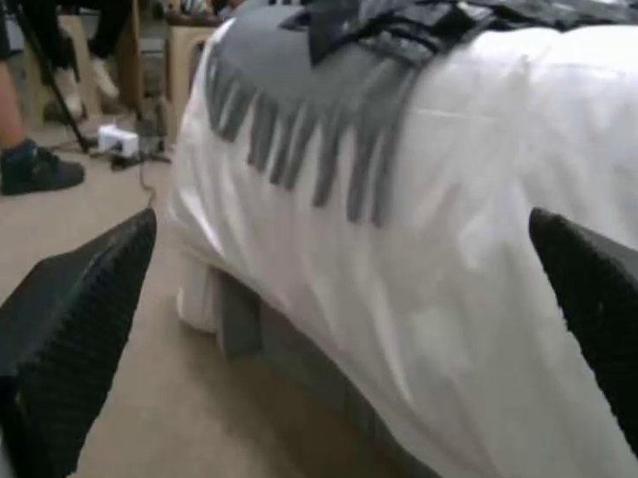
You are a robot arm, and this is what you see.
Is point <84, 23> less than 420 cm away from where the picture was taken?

yes

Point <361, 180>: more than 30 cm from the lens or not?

yes

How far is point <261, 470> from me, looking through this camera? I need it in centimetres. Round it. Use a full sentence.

Point <261, 470> is at a depth of 74 cm.

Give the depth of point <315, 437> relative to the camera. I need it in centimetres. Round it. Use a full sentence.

The distance from the camera to point <315, 437> is 80 cm.

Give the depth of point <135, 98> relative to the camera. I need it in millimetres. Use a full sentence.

The distance from the camera to point <135, 98> is 2542 mm.

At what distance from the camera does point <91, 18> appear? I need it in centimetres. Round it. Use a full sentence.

The range from the camera to point <91, 18> is 232 cm.

